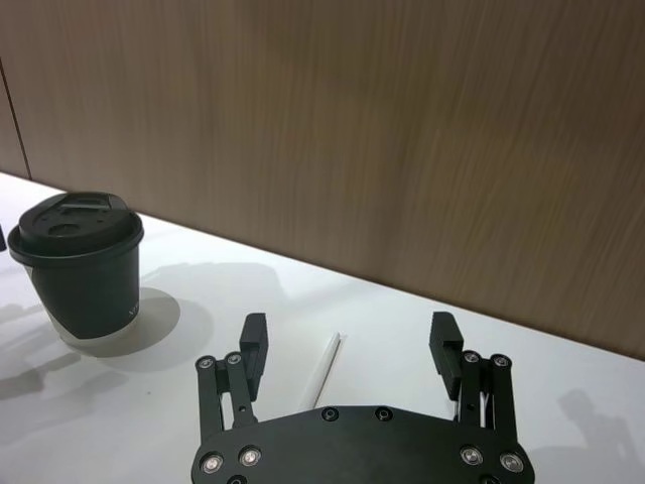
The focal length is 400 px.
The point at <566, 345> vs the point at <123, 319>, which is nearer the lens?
The point at <123, 319>.
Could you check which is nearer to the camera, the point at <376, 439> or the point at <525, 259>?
The point at <376, 439>.
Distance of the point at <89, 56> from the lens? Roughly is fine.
46cm.
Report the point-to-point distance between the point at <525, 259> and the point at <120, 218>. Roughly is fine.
36cm.
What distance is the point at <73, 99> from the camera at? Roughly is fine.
49cm.
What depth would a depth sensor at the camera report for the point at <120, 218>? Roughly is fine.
30cm.
